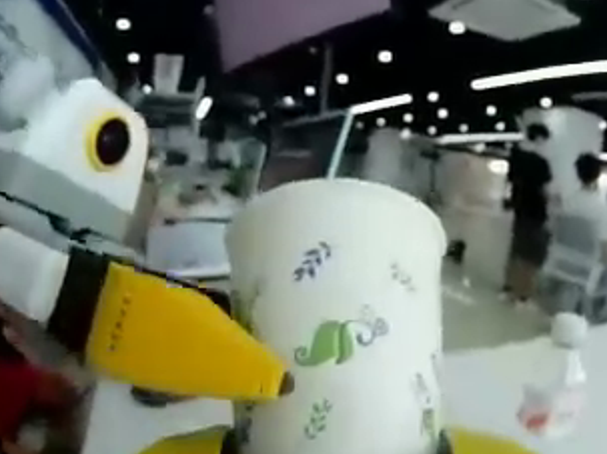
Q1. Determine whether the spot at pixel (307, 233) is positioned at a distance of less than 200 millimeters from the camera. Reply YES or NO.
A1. YES

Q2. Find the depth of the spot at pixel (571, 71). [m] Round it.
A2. around 3.77 meters

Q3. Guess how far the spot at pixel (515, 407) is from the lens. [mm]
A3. around 483 millimeters

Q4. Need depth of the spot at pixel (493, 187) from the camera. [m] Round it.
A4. around 5.05 meters

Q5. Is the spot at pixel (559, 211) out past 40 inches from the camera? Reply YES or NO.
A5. YES

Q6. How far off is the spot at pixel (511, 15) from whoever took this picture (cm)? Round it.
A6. around 277 centimeters

